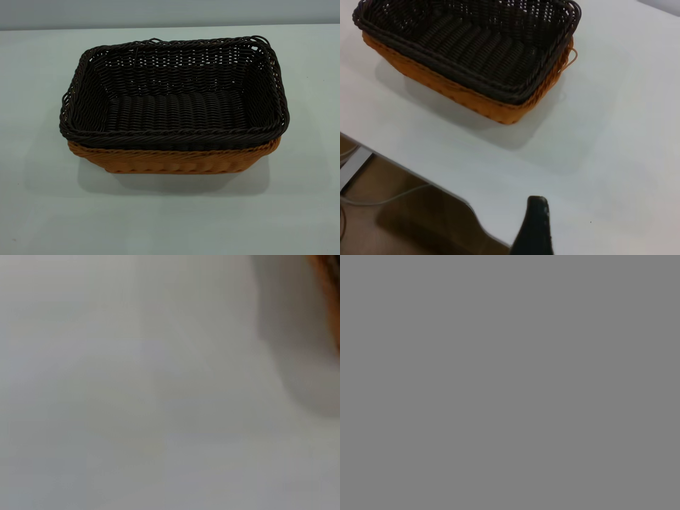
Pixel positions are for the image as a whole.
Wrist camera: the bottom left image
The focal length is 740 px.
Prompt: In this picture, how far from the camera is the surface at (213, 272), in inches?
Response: 23.4 inches.

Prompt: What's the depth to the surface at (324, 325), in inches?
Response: 22.9 inches.

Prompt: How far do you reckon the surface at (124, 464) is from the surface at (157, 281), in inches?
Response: 6.0 inches.

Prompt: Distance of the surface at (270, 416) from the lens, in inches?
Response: 21.5 inches.

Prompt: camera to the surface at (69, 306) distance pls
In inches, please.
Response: 22.5 inches.

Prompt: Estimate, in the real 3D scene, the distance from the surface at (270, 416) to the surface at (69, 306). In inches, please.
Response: 6.8 inches.

